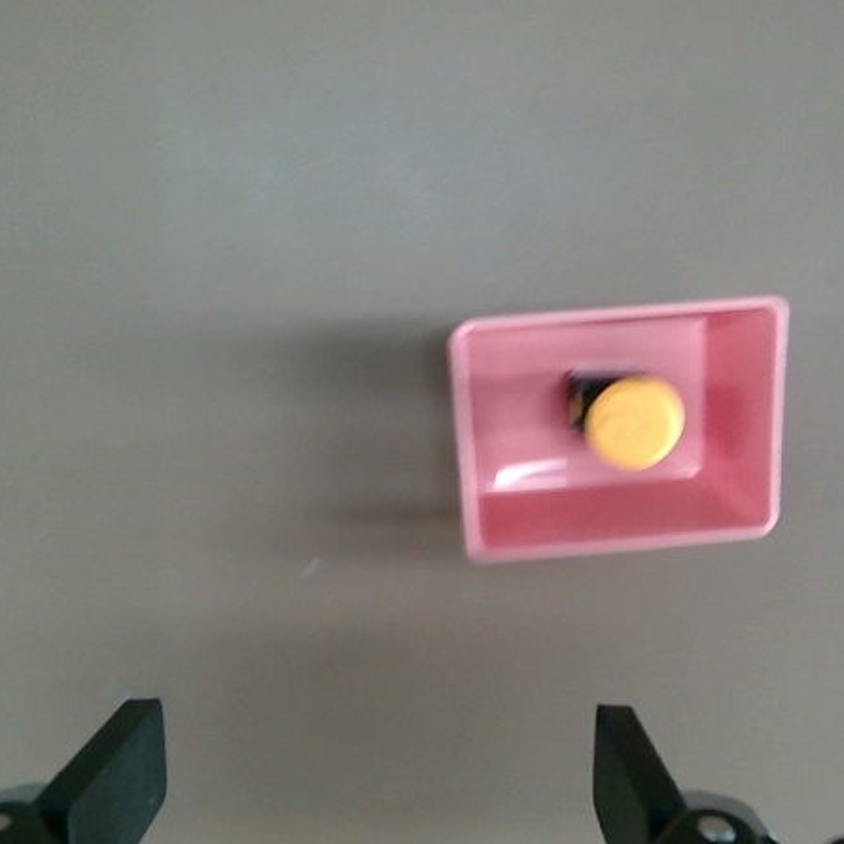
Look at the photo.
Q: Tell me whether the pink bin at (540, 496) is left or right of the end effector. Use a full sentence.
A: Aligning the TCP with the pink bin at (540, 496) requires a shift to the right.
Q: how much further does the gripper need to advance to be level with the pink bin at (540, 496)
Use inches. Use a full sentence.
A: Along the gripper's pointing direction, the pink bin at (540, 496) lies ahead of the fingertips by 9.3 in.
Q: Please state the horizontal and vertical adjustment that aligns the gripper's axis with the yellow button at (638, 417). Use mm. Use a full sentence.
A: To line the gripper up with the yellow button at (638, 417) in its own frame, it should move 99 mm right and 59 mm up.
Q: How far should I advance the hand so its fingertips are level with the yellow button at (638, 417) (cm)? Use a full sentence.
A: In the pointing direction, the distance still to close between the jaws and the yellow button at (638, 417) is 15.4 cm.
